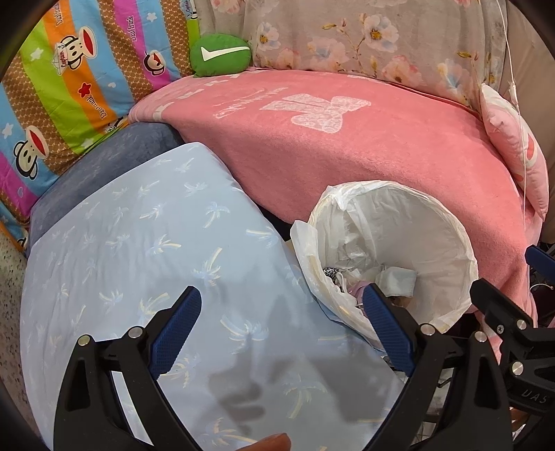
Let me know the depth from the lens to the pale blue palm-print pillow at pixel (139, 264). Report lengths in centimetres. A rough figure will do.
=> 25 centimetres
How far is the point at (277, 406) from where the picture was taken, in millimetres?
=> 146 millimetres
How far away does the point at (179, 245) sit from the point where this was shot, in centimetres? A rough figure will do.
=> 27 centimetres
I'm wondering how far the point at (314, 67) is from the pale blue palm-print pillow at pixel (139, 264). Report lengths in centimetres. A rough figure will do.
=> 107 centimetres
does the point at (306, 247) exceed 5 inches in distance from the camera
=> Yes
